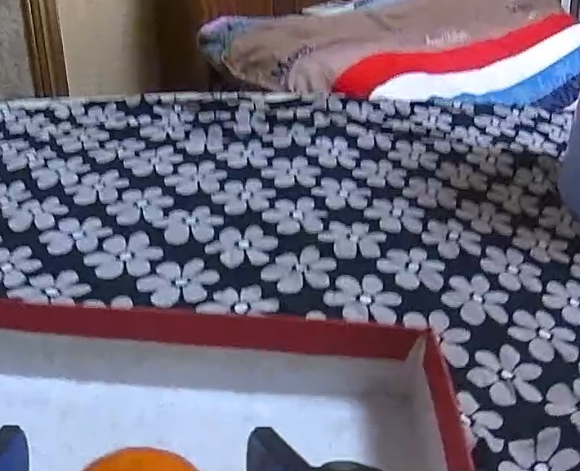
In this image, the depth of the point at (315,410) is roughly 22.0 cm.
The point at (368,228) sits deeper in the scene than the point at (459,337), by 7.6 cm.
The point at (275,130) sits 45.2 cm from the camera.
